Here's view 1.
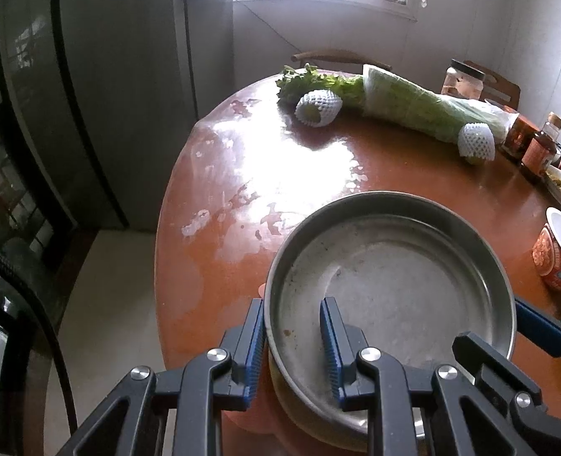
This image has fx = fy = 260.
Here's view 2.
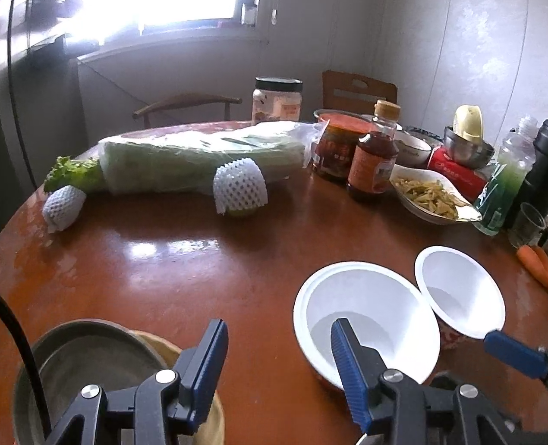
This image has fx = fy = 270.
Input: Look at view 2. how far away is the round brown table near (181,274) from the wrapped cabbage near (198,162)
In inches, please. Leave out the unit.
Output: 5.5
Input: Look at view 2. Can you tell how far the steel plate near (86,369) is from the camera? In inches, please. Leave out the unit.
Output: 4.9
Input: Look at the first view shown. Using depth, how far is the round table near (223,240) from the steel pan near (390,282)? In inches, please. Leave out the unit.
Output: 5.2
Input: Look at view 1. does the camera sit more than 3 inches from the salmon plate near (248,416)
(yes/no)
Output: Yes
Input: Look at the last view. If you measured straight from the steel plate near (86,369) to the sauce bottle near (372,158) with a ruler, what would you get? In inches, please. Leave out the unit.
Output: 15.2
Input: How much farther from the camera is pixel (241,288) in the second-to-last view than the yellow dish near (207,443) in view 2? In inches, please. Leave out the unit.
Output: 3.3
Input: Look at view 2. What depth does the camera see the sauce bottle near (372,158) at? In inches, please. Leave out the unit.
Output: 13.4
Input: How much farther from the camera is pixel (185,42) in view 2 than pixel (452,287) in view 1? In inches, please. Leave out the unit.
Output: 33.8
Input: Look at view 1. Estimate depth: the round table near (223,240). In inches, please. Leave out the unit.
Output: 8.1
